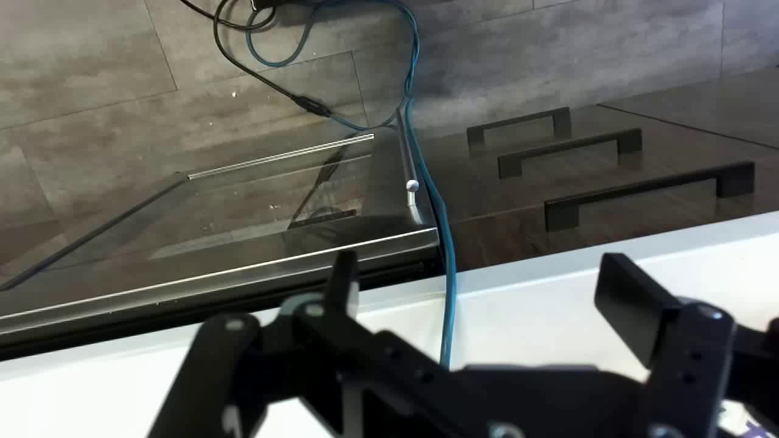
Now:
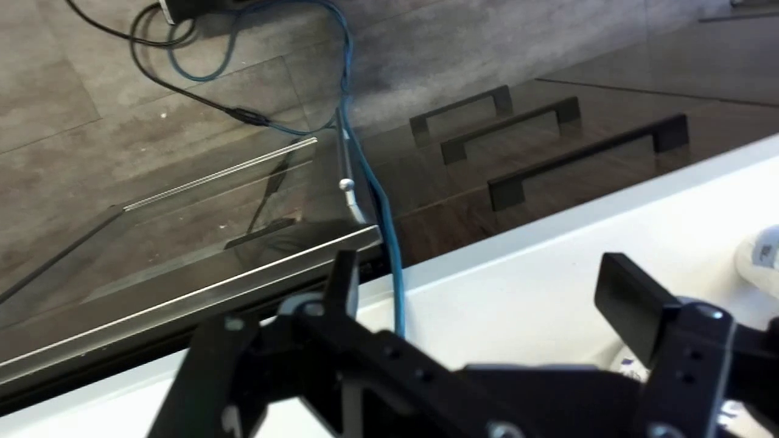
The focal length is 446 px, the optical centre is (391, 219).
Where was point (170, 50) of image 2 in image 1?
[249, 33]
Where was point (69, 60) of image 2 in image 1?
[156, 32]
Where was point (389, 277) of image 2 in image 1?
[442, 279]
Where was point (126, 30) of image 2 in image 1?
[212, 11]
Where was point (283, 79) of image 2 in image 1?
[350, 74]
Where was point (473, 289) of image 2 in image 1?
[522, 302]
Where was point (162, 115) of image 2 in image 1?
[232, 94]
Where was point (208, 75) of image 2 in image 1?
[280, 61]
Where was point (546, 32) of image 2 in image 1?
[616, 59]
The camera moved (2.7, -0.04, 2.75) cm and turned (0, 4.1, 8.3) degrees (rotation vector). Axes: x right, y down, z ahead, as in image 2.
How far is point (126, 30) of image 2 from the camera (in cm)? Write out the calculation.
Match in image 1: (212, 11)
Lens distortion: small
Without the rotation = (212, 11) rotated by (0, -4.1, -8.3) degrees = (144, 35)
Parallax in x = 144 - 126 = 18 px
Pixels from centre = 144 - 391 = -247 px
Depth = (focal length * move right - pixels from centre * move ahead) / parallax = (446 * 2.7 - (-247) * 2.75) / 18 = (1204.2 - (-679.25)) / 18 = 1883.45 / 18 = 104.6 cm
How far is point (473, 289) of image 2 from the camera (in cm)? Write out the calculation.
Match in image 1: (522, 302)
Lens distortion: small
Without the rotation = (522, 302) rotated by (0, -4.1, -8.3) degrees = (498, 283)
Parallax in x = 498 - 473 = 25 px
Pixels from centre = 498 - 391 = 107 px
Depth = (focal length * move right - pixels from centre * move ahead) / parallax = (446 * 2.7 - 107 * 2.75) / 25 = (1204.2 - 294.25) / 25 = 909.95 / 25 = 36.4 cm
